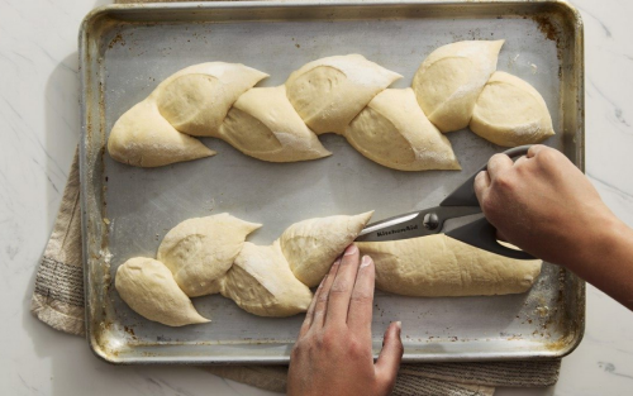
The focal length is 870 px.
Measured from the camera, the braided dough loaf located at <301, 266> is 79 cm away.
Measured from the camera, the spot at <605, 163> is 83 cm away.
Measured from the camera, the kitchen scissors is 77 cm away.
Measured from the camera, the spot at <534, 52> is 82 cm away.
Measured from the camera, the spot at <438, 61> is 79 cm away.
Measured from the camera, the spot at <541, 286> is 82 cm away.
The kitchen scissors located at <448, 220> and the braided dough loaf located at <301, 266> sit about 14 cm from each other.
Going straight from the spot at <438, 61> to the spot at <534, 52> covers 10 cm.
